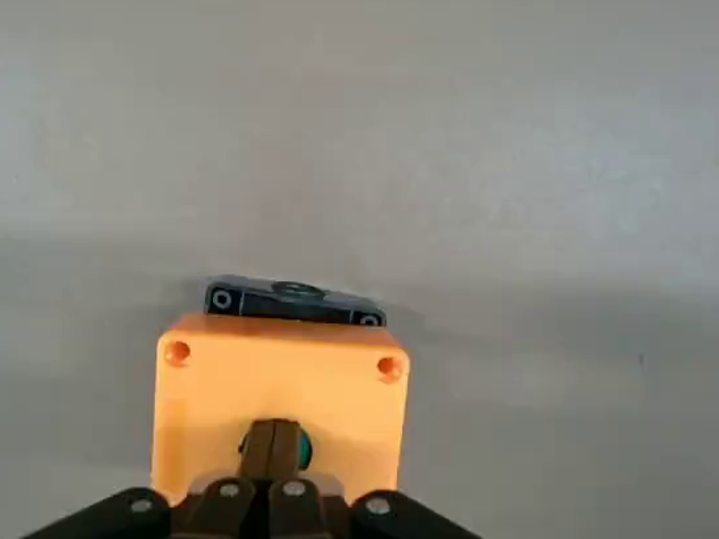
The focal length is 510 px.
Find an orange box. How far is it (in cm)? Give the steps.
Pixel: (230, 371)
Edge pixels: (156, 406), (403, 419)
Apparent size = √((403 - 156)² + (419 - 406)²) = 247 px
Physical size ≈ 7.5 cm
Distance from the camera = focal length · physical size / apparent size = 510 · 7.5 / 247 = 15.5 cm
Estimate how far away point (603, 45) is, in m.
0.218
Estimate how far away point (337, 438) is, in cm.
15.6
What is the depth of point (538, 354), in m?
0.234
